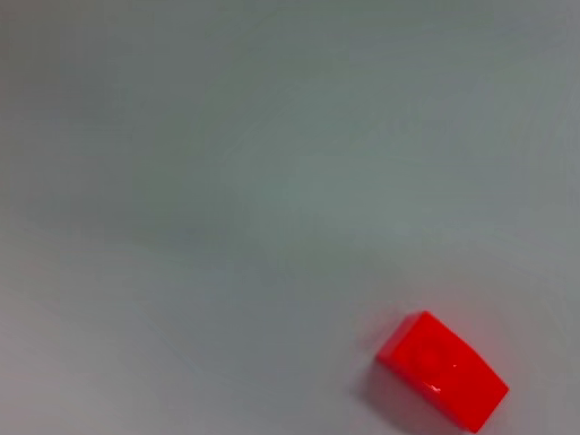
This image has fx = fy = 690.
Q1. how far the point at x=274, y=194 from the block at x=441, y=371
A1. 6.8 centimeters

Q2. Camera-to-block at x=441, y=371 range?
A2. 18.5 centimeters

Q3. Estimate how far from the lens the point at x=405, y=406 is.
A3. 19.5 centimeters

